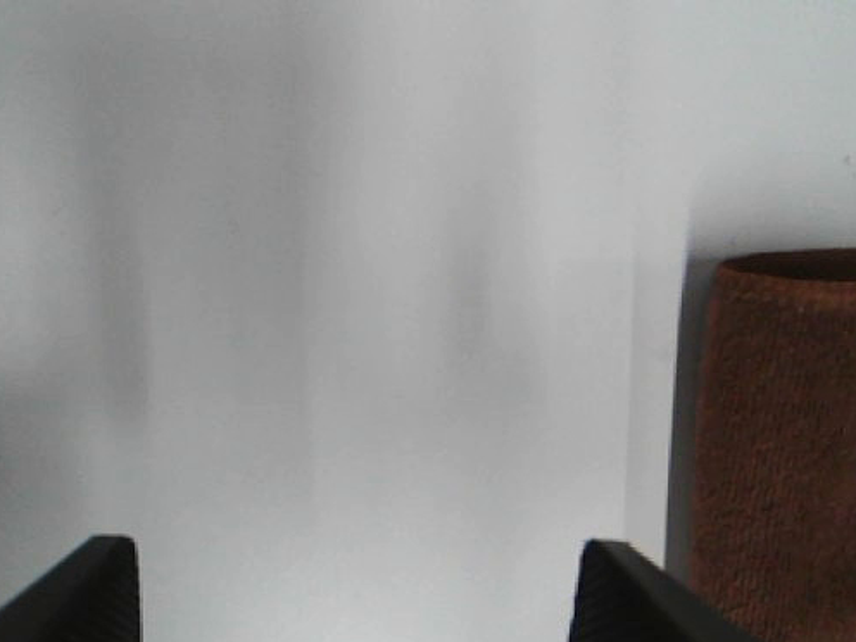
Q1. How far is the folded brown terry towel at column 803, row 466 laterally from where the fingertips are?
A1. right by 104 millimetres

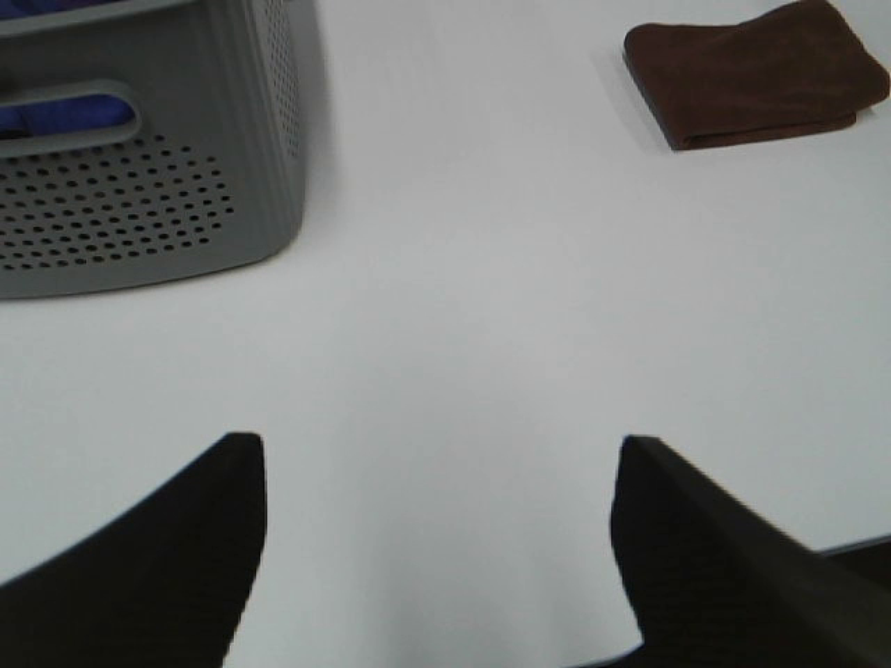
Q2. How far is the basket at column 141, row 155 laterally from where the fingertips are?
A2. left by 152 millimetres

